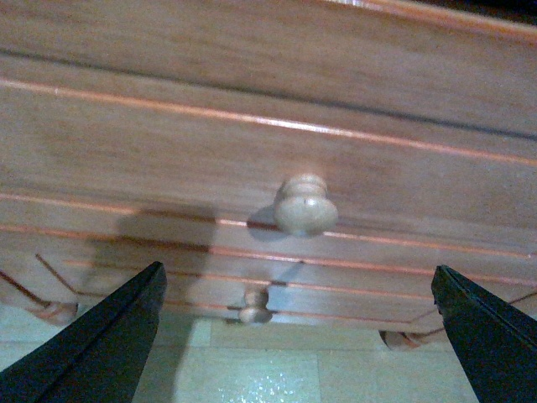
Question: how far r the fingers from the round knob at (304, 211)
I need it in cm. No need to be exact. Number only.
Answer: 3

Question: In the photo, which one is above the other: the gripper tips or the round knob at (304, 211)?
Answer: the round knob at (304, 211)

